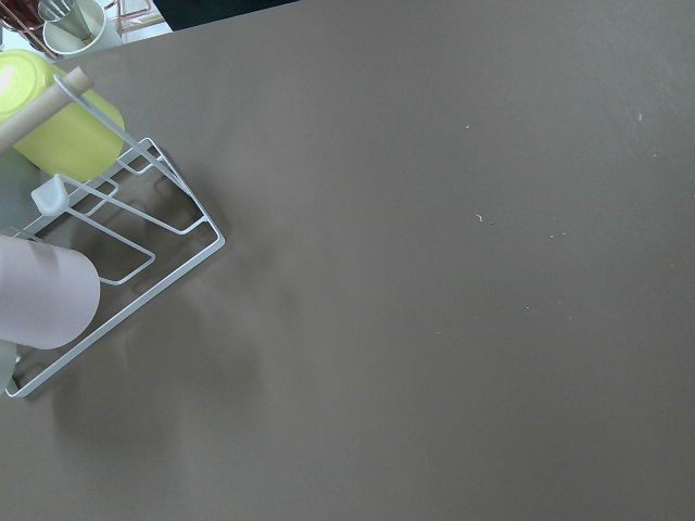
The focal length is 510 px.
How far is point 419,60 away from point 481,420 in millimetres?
327

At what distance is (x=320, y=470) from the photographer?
0.398 meters

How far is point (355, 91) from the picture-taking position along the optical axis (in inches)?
18.77

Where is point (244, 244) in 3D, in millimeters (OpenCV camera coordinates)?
(-93, -17, 453)

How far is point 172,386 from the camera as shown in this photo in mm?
430

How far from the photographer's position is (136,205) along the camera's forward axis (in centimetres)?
47.5

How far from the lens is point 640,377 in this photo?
0.386 m

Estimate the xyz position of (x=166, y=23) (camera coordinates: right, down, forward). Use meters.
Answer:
(-0.211, -0.279, 0.586)

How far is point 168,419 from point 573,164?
0.406 m

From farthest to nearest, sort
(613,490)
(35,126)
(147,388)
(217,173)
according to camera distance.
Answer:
(217,173) > (147,388) > (613,490) > (35,126)

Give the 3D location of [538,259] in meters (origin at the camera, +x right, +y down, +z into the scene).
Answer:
(0.157, -0.003, 0.417)

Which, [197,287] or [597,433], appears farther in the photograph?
[197,287]

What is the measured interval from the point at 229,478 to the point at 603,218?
372mm

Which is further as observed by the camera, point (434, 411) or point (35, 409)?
point (35, 409)

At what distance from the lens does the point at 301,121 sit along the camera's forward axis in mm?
477

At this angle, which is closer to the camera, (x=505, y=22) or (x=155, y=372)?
(x=155, y=372)

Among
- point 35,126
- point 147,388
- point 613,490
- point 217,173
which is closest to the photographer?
point 35,126

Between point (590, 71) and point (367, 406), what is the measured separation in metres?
0.354

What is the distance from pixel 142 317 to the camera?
1.472 feet

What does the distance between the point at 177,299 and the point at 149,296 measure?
0.081 ft

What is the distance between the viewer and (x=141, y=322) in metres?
0.448

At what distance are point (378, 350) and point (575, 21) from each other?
1.157 feet

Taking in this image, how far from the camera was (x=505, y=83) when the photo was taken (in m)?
0.460
